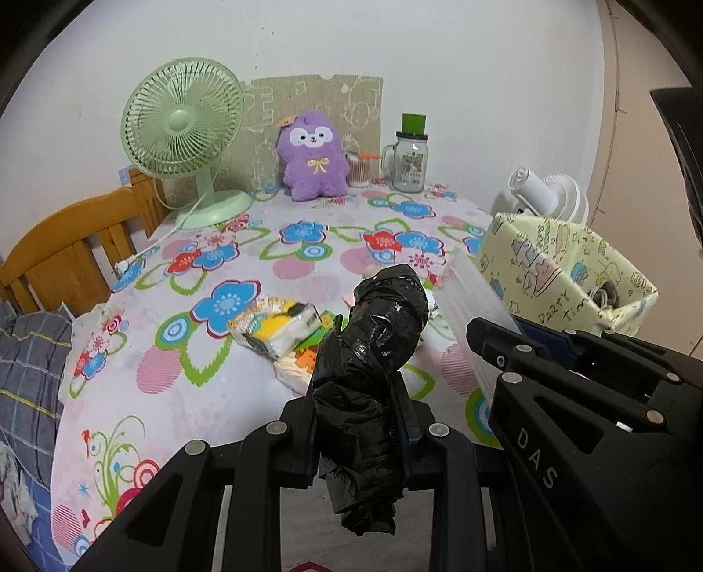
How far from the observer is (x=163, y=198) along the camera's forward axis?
1.663 ft

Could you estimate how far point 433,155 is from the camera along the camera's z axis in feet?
2.141

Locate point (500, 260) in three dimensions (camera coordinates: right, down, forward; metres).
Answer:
(0.140, -0.045, 0.229)

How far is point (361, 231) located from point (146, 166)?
38.8 cm

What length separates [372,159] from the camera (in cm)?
54.2

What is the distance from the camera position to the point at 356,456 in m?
0.074

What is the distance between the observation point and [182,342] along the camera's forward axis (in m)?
0.231

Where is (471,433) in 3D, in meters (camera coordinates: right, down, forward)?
(0.087, 0.093, 0.172)

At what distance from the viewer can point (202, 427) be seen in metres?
0.169

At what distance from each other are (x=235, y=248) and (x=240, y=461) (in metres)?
0.365

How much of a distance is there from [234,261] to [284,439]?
0.322 metres

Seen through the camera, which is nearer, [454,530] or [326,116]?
[454,530]

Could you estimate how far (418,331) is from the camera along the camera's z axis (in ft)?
0.356

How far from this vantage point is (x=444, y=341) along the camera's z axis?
9.48 inches

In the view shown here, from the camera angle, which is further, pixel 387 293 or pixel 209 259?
pixel 209 259

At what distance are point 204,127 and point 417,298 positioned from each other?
1.393 ft

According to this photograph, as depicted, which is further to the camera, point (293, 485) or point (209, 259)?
point (209, 259)

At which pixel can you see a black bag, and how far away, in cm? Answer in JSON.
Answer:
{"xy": [374, 352], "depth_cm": 9.4}
